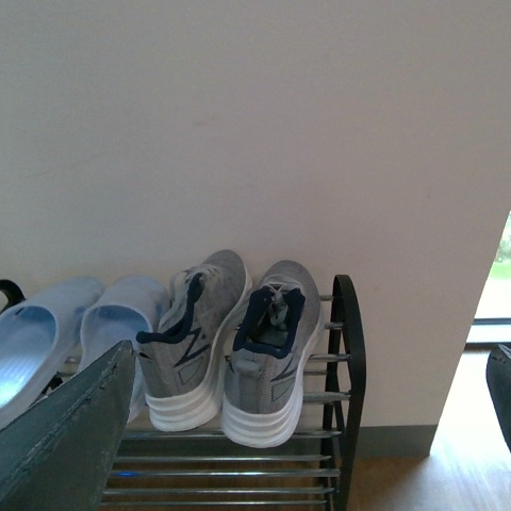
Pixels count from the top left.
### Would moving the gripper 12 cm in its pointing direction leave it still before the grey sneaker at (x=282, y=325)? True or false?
True

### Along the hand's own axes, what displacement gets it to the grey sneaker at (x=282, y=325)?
Left by 0.3 cm, then down by 21.0 cm, then forward by 27.3 cm

